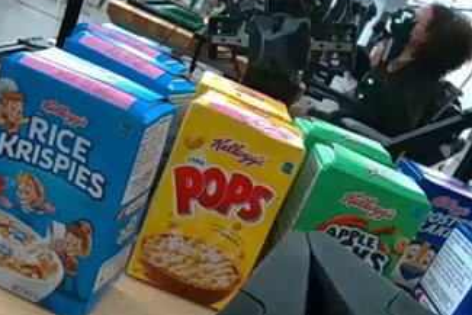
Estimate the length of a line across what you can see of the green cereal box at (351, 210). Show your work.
Real size: about 7.8 cm
Edges: (294, 185), (412, 238)
Size in pixels = sqrt((412 - 294)^2 + (238 - 185)^2) = 129 px
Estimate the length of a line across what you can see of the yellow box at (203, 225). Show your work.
Real size: about 12.6 cm
Edges: (173, 292), (255, 113)
Size in pixels = sqrt((255 - 173)^2 + (292 - 113)^2) = 197 px
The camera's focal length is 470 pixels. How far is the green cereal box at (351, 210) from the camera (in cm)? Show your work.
Distance = focal length * real size / size in pixels = 470 * 7.8 / 129 = 28.4 cm
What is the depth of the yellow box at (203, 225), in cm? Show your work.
Distance = focal length * real size / size in pixels = 470 * 12.6 / 197 = 30.1 cm
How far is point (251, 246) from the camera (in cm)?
29.2
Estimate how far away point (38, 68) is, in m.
0.209
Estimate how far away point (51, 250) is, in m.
0.236
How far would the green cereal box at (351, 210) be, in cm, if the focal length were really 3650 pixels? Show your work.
Distance = focal length * real size / size in pixels = 3650 * 7.8 / 129 = 220.7 cm
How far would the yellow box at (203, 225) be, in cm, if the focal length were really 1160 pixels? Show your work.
Distance = focal length * real size / size in pixels = 1160 * 12.6 / 197 = 74.2 cm
